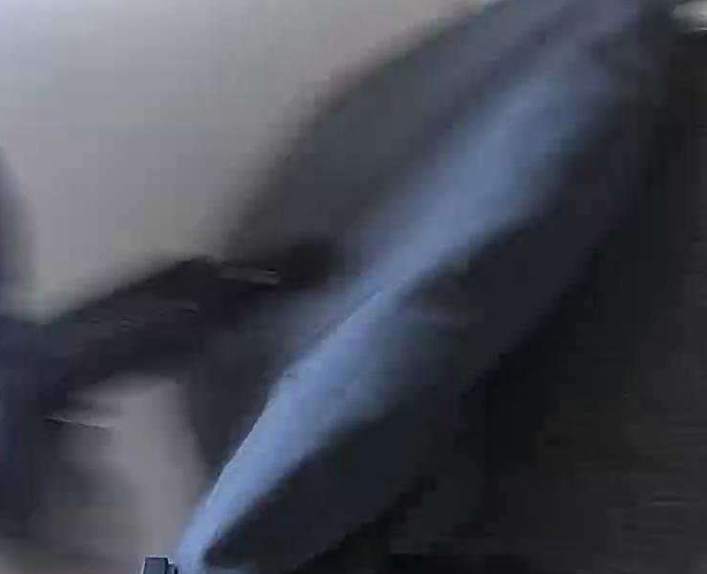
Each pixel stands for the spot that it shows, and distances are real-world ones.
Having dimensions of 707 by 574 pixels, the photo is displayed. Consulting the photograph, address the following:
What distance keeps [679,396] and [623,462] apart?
24 mm

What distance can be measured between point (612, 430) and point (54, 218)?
354 millimetres

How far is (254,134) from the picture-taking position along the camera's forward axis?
429 mm

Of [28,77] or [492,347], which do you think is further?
[28,77]

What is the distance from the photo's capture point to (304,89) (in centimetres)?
44.5

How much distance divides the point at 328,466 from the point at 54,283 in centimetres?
32.9

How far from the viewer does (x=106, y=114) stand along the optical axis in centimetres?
36.8

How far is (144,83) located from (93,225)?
0.107 m

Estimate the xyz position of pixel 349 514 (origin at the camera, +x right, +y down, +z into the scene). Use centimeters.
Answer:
(0.0, 4.4, 11.1)

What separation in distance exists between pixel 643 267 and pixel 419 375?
0.079 metres

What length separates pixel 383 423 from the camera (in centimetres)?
10.9

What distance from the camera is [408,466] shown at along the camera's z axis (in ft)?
0.376

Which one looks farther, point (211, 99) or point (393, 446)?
point (211, 99)

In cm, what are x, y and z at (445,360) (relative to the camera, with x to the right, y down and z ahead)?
(1.8, 1.3, 11.3)

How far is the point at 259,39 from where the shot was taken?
420mm

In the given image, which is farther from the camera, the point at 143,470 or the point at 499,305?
the point at 143,470

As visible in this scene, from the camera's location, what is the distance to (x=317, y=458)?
105 mm

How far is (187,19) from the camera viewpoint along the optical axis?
1.264 ft

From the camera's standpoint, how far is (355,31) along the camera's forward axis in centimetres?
46.4

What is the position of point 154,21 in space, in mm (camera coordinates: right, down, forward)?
(-124, -192, 373)
